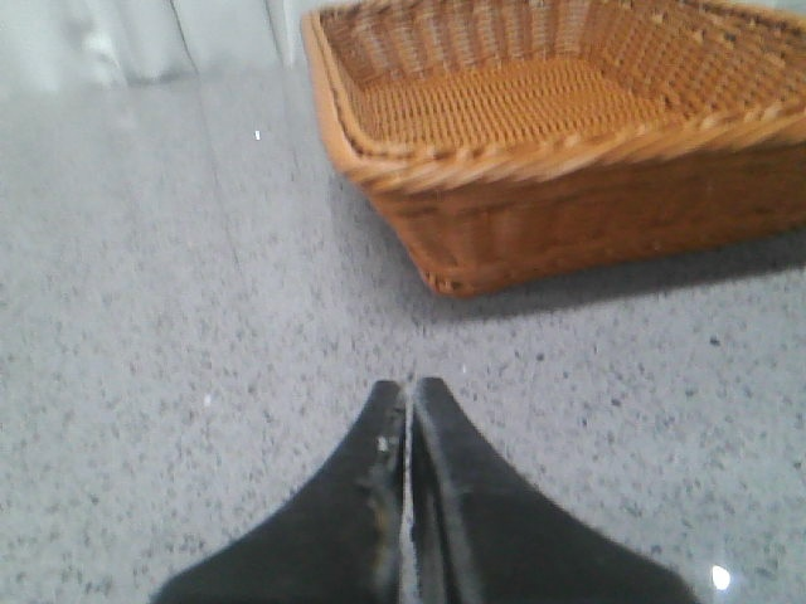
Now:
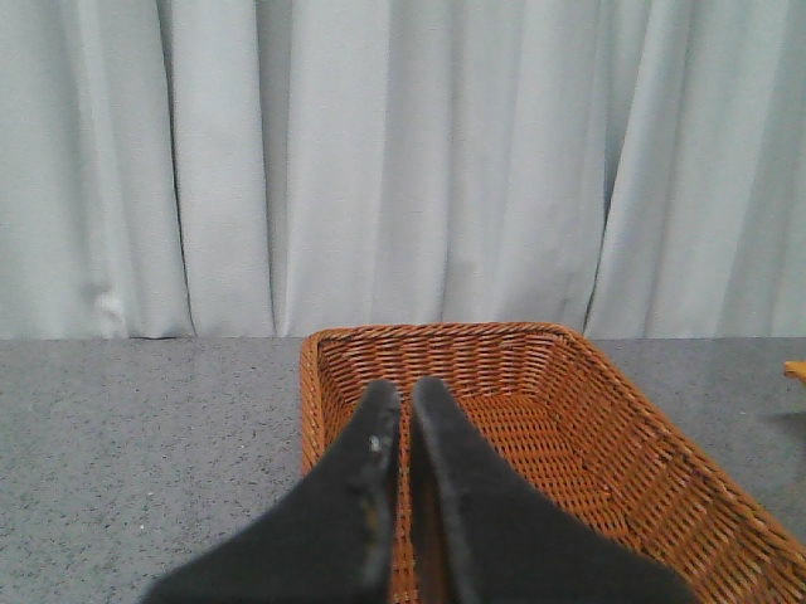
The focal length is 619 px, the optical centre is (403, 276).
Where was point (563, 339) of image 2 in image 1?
out of view
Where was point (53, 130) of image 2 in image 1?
out of view
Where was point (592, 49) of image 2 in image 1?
out of view
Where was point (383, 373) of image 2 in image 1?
[399, 49]
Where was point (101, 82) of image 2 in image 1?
out of view
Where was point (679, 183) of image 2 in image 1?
out of view
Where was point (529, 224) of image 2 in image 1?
out of view
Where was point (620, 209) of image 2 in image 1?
out of view
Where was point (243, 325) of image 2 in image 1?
[245, 53]
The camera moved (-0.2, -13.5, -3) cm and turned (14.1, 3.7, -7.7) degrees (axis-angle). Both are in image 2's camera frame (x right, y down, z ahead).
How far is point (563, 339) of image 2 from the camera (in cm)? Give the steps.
Same point in image 1: out of view, so can't triangulate
Depth ≈ 54.1 cm
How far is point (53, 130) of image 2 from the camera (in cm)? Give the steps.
Same point in image 1: out of view, so can't triangulate
Depth ≈ 56.3 cm
